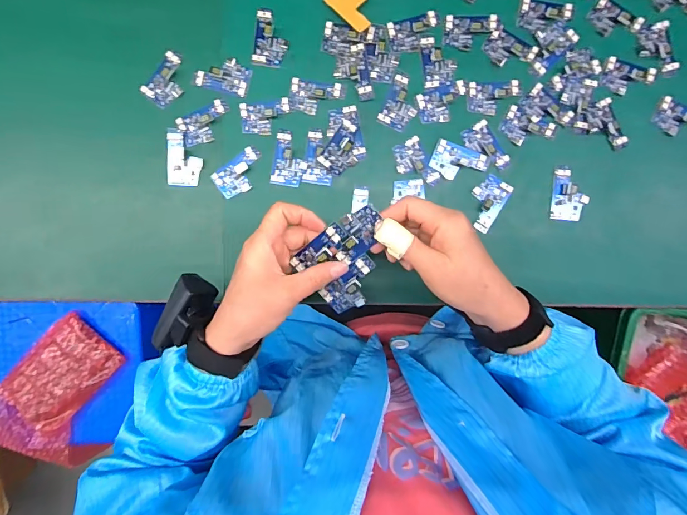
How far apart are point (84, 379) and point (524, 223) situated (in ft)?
2.490

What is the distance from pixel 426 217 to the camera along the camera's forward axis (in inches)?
12.16

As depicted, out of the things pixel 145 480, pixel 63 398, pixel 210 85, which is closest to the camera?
pixel 145 480

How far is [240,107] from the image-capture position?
0.407m

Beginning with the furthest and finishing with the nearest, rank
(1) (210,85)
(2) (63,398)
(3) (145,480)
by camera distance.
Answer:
(2) (63,398)
(1) (210,85)
(3) (145,480)

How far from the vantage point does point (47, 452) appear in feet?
2.267

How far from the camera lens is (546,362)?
31.8cm

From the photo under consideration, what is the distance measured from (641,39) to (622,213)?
0.625 ft

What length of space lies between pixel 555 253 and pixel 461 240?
195mm

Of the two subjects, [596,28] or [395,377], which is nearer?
[395,377]

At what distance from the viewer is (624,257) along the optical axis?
42.6 centimetres

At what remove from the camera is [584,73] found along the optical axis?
413mm

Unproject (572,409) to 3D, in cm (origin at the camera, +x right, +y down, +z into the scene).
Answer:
(20.0, 13.3, 33.2)

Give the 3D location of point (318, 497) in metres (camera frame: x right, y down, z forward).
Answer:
(-0.015, 0.147, 0.232)

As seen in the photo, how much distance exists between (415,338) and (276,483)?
0.229m

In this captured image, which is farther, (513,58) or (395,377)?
(513,58)

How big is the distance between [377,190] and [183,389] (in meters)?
0.269

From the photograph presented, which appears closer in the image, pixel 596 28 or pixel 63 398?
pixel 596 28

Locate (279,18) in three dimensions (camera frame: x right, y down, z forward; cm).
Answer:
(-6.8, -25.6, 40.6)

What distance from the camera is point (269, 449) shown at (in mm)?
284

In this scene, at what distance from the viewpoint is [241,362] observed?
0.333m

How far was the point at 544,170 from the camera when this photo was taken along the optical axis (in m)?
0.417

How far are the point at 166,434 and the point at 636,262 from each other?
0.512 m
